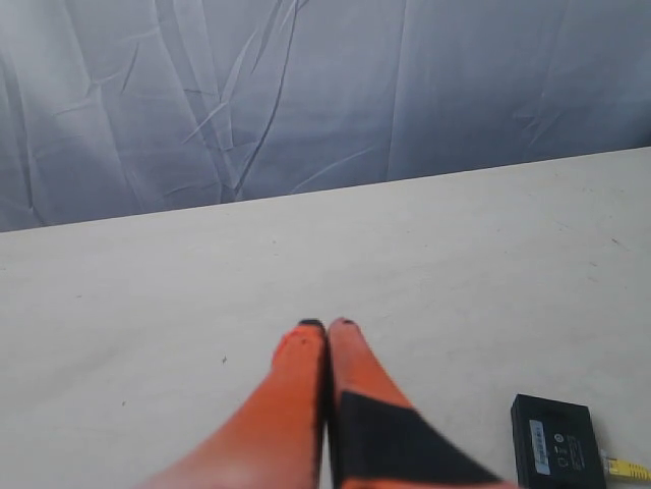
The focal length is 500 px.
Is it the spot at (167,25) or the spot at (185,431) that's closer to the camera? the spot at (185,431)
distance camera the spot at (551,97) 80.0cm
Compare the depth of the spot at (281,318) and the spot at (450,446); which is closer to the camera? the spot at (450,446)
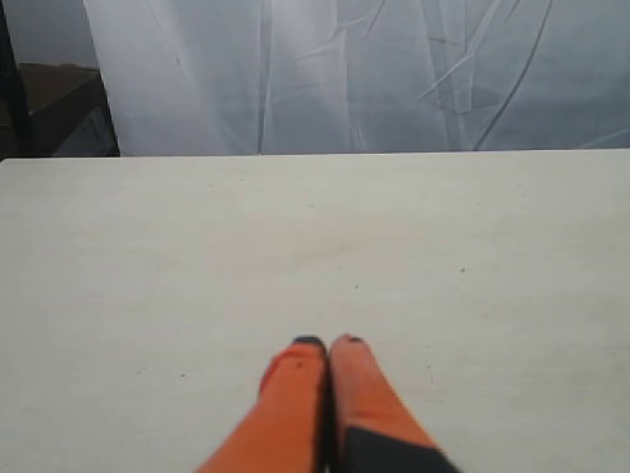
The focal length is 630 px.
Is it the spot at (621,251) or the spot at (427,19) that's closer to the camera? the spot at (621,251)
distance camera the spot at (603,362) 39.4cm
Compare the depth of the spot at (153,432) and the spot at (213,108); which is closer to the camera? the spot at (153,432)
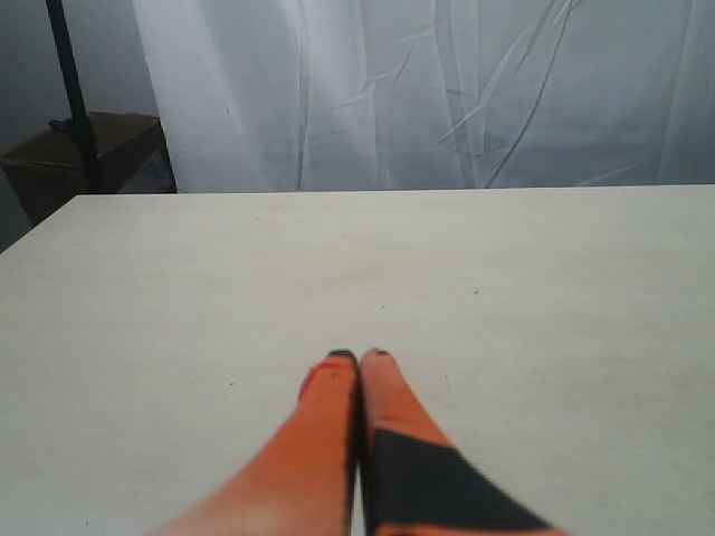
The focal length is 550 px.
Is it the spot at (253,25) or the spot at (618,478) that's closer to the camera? the spot at (618,478)
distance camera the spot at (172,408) 37.7cm
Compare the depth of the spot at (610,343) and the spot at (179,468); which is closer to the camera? the spot at (179,468)
